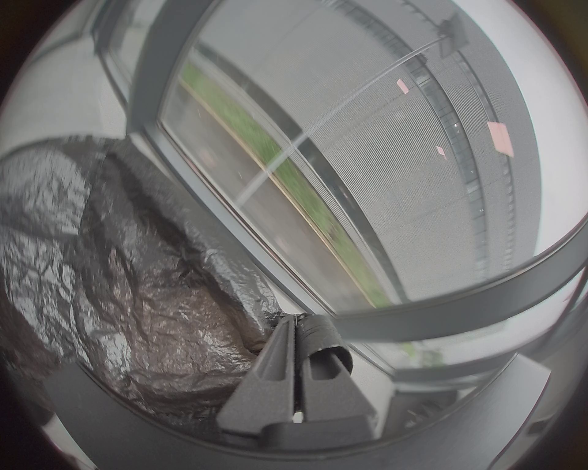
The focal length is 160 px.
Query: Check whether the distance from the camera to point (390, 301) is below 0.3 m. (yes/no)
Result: no
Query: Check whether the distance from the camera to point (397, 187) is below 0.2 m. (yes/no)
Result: no
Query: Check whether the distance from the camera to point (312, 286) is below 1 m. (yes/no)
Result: yes
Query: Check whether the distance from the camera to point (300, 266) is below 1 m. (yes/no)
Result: yes
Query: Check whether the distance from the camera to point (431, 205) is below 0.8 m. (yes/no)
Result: yes
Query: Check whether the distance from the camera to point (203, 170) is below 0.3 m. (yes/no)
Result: no
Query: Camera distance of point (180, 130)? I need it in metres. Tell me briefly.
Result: Roughly 0.449 m from the viewpoint.
